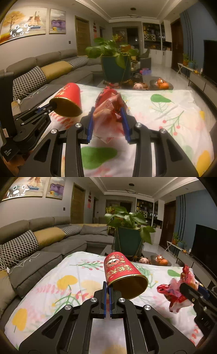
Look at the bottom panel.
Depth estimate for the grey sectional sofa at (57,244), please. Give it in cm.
103 cm.
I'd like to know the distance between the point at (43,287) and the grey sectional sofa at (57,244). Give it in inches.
approx 43 in
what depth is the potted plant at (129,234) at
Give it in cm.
Somewhere near 38 cm.
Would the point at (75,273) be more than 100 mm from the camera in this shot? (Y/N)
Y.
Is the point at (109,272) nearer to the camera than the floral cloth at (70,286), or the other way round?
Going with the point at (109,272).
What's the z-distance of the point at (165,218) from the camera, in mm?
2752 mm from the camera.
